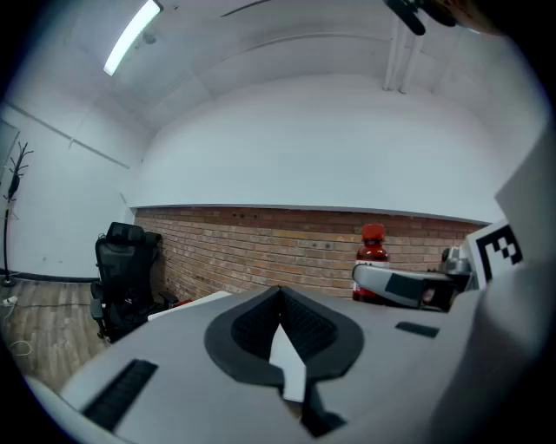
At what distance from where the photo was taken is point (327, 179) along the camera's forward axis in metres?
0.747

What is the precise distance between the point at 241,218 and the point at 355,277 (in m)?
0.974

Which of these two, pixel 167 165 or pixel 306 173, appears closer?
pixel 306 173

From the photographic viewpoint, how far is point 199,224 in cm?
114.1

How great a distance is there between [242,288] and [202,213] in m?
0.774

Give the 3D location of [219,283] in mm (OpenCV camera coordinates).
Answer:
(-483, 503, 970)

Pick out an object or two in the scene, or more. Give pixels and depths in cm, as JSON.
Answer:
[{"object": "bottle", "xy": [373, 252], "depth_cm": 13.7}]

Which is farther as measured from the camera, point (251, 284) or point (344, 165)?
point (251, 284)

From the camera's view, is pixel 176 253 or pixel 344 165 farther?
pixel 176 253

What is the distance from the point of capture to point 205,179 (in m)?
1.033

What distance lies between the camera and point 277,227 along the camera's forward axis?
92.6 cm

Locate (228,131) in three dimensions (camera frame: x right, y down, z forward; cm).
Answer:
(-47.8, -88.4, 108.1)

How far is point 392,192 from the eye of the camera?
62.8cm

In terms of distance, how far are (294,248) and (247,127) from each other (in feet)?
3.698

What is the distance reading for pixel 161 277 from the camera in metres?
1.204

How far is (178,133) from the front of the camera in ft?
4.694

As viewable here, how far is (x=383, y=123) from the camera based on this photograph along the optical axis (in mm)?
689

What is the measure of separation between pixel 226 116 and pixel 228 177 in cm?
85.6
